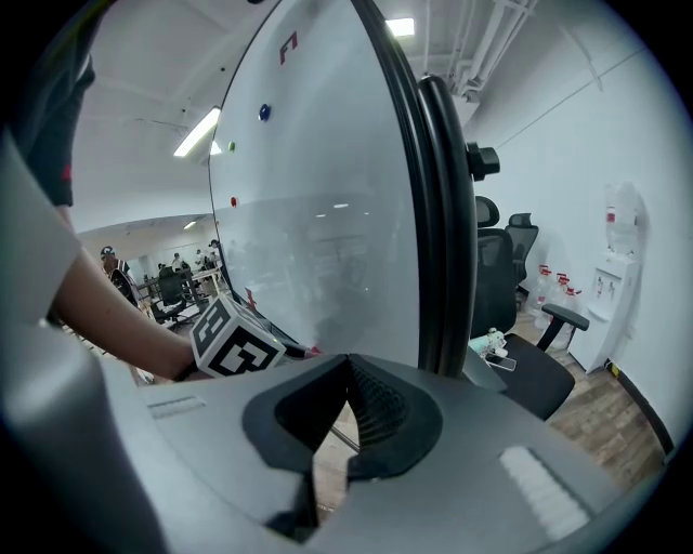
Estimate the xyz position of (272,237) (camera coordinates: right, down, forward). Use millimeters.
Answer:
(-151, -73, 304)

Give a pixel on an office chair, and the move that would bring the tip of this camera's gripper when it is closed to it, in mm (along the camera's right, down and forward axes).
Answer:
(498, 269), offset (811, -77, 592)

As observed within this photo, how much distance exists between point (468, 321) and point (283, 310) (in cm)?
37.8

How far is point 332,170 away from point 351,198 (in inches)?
1.59

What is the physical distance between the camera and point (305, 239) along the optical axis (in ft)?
0.74

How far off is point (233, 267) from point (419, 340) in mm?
923

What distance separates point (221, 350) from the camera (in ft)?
0.44

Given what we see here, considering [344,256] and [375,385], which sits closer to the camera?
[375,385]

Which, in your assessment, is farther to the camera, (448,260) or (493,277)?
(493,277)

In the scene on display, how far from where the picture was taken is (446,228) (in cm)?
9.5

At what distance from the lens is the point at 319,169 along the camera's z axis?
0.552 feet

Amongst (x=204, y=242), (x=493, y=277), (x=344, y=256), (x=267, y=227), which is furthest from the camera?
(x=204, y=242)

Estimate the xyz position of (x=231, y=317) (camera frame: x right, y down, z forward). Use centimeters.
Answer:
(-11.9, 4.4, 14.3)

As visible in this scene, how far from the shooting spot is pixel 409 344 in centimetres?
15.7

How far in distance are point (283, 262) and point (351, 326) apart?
0.18m

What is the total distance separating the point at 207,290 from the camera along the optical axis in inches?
161.67

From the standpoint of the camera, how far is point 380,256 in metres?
0.15

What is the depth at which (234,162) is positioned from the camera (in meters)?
0.38
